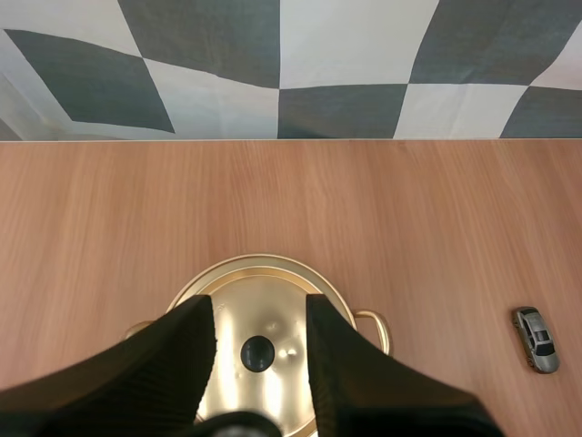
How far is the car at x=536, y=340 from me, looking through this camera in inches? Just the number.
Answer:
14.5
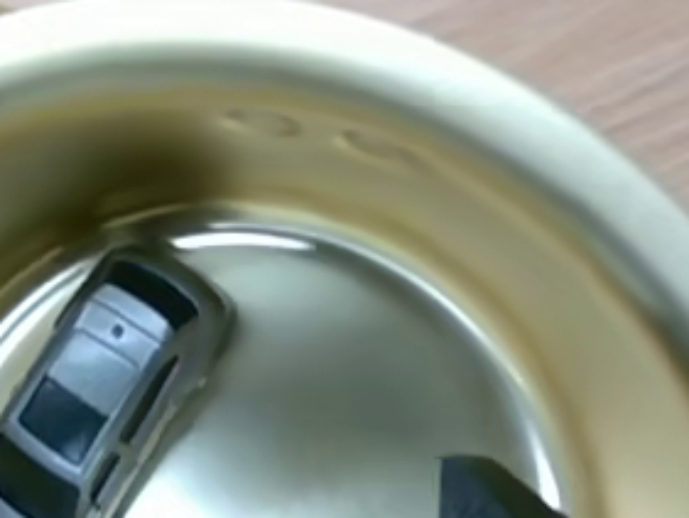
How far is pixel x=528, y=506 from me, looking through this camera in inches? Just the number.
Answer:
3.9
